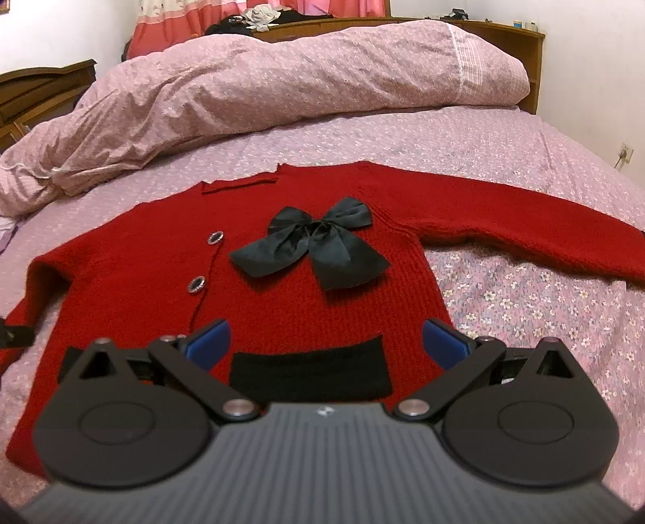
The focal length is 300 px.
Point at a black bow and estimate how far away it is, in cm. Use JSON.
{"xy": [315, 246], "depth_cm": 30.2}
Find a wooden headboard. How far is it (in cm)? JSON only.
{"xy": [503, 36], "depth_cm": 144.1}
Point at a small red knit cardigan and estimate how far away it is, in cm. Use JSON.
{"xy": [322, 306], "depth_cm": 25.0}
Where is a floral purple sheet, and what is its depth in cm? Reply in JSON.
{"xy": [524, 315], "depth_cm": 21.5}
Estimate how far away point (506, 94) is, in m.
0.642
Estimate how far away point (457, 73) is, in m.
0.618
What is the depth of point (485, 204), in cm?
31.3
